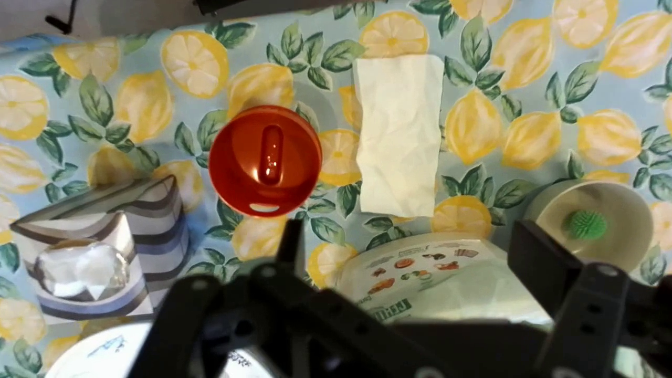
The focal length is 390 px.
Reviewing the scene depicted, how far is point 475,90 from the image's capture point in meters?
0.460

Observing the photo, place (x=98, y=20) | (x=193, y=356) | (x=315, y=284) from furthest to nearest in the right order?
(x=98, y=20), (x=315, y=284), (x=193, y=356)

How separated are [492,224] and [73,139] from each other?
1.763 feet

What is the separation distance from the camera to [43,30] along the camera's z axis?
112.6 centimetres

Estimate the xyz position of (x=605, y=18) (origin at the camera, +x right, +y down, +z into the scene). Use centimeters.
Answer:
(30.9, -19.7, 44.3)

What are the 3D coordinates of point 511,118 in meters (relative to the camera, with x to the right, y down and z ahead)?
(0.213, -0.087, 0.471)

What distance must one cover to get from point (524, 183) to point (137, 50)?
19.56 inches

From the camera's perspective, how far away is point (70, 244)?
1.190 feet

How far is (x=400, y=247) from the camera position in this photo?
0.465 metres

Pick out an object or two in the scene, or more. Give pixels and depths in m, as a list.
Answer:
- oblong white paper napkin (400,136): 0.448 m

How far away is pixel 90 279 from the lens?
37.4 centimetres

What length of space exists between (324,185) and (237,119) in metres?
0.140

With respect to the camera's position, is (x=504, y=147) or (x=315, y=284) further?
(x=315, y=284)

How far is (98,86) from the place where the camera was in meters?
0.451

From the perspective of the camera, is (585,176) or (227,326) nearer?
(227,326)

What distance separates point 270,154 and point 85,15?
103.8 cm

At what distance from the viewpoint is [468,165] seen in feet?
1.597

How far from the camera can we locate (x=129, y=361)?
0.537 m
